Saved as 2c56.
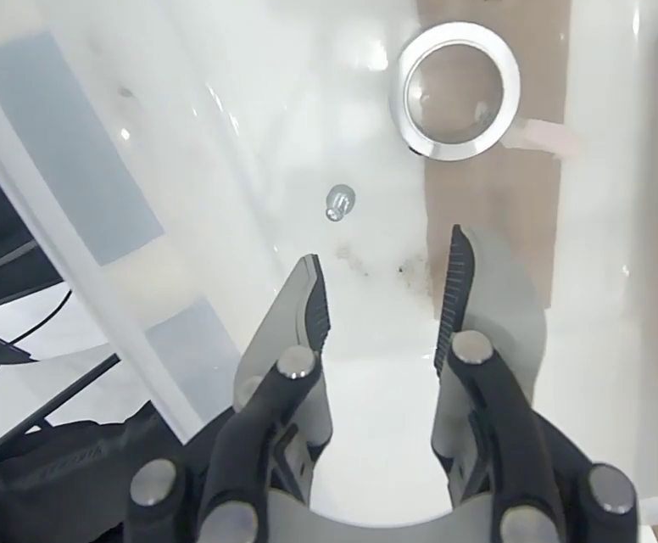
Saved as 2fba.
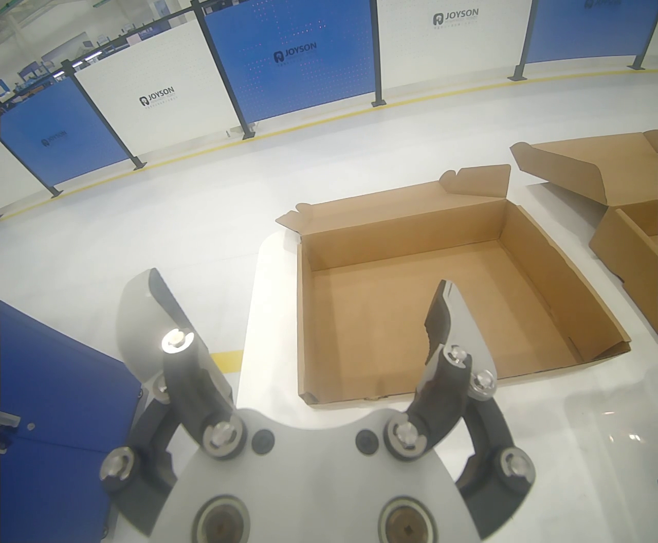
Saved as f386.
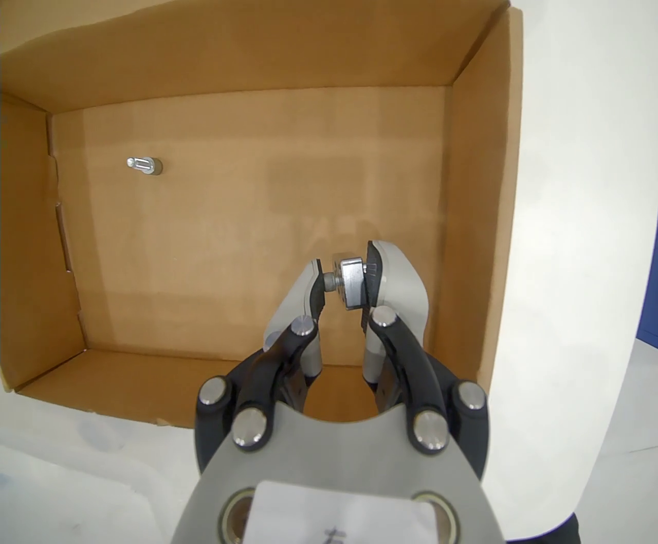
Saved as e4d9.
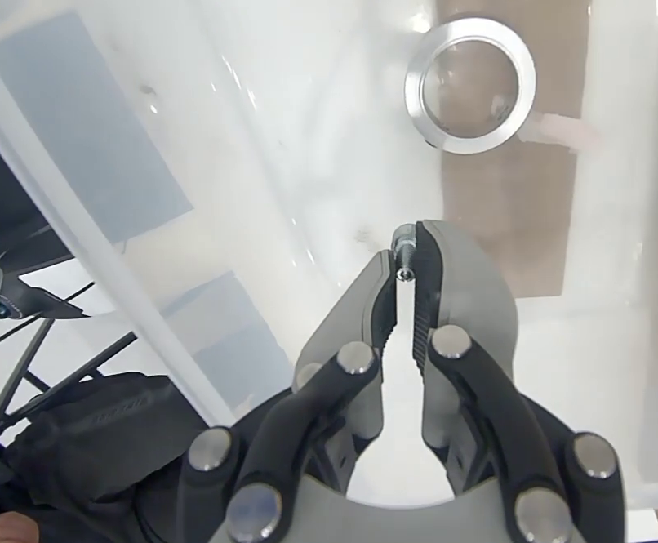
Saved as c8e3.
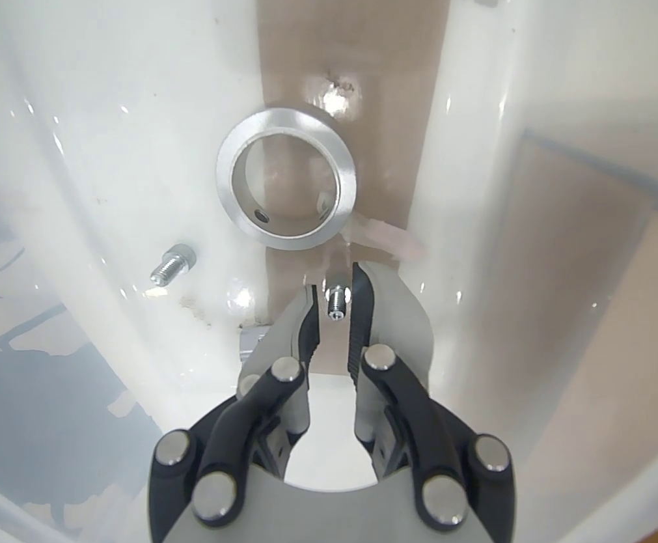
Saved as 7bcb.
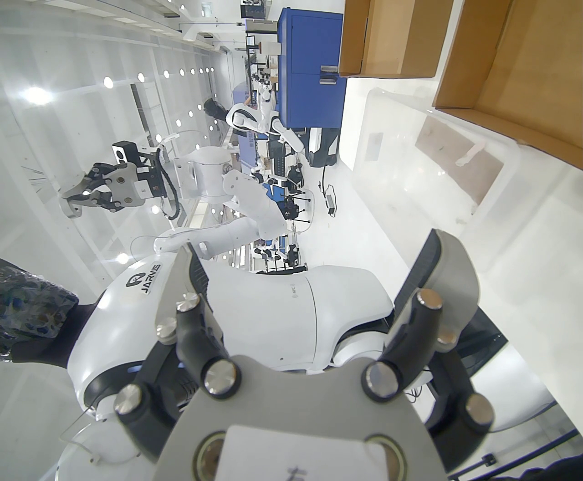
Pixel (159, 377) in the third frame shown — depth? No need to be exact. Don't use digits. seven inches
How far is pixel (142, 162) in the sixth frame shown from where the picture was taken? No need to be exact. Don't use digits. sixteen inches
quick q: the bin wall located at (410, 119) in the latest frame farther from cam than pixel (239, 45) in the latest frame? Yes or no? no
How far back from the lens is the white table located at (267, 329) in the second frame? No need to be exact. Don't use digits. fourteen inches
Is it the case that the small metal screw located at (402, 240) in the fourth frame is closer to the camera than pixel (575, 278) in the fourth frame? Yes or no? yes
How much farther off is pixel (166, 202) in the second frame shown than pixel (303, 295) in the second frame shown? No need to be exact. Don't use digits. seventy-eight inches
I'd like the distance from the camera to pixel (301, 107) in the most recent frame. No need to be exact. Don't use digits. fifty-one inches
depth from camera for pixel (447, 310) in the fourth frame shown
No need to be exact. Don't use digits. four inches
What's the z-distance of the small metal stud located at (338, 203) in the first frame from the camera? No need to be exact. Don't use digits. seven inches
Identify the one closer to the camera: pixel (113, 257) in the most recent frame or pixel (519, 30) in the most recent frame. pixel (519, 30) in the most recent frame
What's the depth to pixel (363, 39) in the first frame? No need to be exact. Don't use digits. six inches
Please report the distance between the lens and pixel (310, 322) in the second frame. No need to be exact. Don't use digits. thirteen inches
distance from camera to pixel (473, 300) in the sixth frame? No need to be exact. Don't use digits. three inches
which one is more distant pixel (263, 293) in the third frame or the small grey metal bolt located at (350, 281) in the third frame pixel (263, 293) in the third frame
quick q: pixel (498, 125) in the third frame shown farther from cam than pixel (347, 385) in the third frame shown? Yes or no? no
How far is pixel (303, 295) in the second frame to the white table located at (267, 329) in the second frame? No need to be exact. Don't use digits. four inches
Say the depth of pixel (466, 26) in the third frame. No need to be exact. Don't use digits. four inches
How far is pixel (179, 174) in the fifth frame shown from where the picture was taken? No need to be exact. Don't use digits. five inches
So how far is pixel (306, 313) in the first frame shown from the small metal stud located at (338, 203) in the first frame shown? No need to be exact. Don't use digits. four inches
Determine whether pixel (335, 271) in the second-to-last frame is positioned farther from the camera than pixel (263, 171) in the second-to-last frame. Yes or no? yes
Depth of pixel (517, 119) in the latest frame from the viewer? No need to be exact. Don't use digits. nine inches
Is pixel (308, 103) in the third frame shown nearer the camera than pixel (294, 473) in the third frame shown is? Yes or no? no
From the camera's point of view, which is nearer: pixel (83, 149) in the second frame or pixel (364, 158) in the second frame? pixel (364, 158) in the second frame
